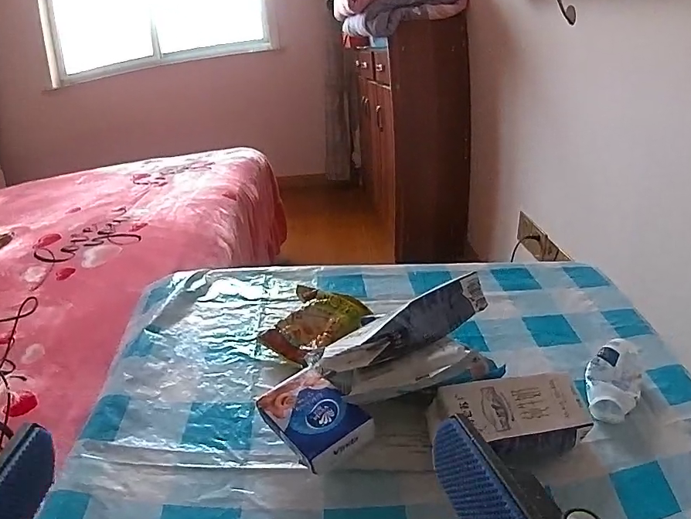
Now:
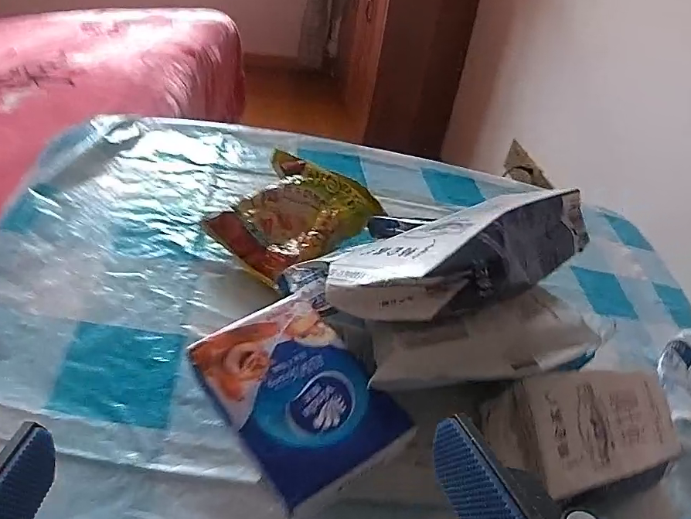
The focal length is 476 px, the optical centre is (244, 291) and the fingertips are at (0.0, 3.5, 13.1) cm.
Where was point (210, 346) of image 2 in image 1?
[266, 398]
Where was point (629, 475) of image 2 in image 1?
[528, 435]
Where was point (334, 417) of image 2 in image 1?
[328, 418]
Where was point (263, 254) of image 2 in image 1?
[297, 351]
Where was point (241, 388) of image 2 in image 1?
[283, 413]
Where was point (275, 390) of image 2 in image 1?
[299, 411]
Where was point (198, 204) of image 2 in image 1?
[254, 327]
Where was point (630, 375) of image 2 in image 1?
[535, 377]
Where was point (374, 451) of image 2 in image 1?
[350, 431]
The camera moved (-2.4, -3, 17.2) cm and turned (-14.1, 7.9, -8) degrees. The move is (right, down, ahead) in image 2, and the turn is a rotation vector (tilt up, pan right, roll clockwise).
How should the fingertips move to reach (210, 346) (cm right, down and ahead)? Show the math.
In image 1: (266, 398)
Lens distortion: small
With the camera's turn undone = (266, 398) rotated by (14.1, -7.9, 8) degrees = (194, 277)
Shift in y = 277 − 346 = -69 px
Pixels from centre = 277 − 291 = -14 px
Depth = (focal length × move down − pixels from centre × move ahead) / shift = (476 × (-3) − (-14) × 17.2) / (-69) = (-1428 − (-240.8)) / (-69) = -1187.2 / (-69) = 17.2 cm
Right of the camera = (x − centre x) × depth / focal length = (210 − 244) × 17.2 / 476 = -1.2 cm
Down from the camera = (y − centre y) × depth / focal length = (346 − 291) × 17.2 / 476 = 2.0 cm
Offset = (right, down, depth) − fingertips = (-1.2, 2.0, 17.2) − (0.0, 3.5, 13.1) = (-1.2, -1.5, 4.1) cm
Between the fingers? no
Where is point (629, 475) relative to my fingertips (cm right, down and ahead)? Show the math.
In image 1: (528, 435)
Lens distortion: too large to triangulate
Depth by eye ≈ 14.5 cm
Right of the camera ≈ 16.9 cm
Down from the camera ≈ 8.0 cm
Offset = (right, down, depth) − fingertips = (16.9, 8.0, 14.5) − (0.0, 3.5, 13.1) = (16.9, 4.5, 1.4) cm
Between the fingers? no
